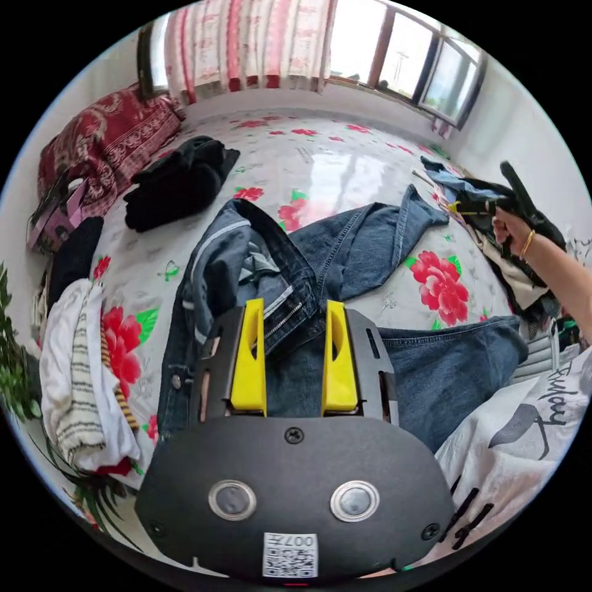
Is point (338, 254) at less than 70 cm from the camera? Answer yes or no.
yes

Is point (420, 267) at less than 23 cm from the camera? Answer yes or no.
no

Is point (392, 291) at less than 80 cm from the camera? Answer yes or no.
yes

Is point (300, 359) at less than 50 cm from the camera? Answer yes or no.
yes

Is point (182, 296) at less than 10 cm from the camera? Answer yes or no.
no

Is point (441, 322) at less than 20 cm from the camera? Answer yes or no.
no

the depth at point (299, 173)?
It's roughly 52.9 cm from the lens.

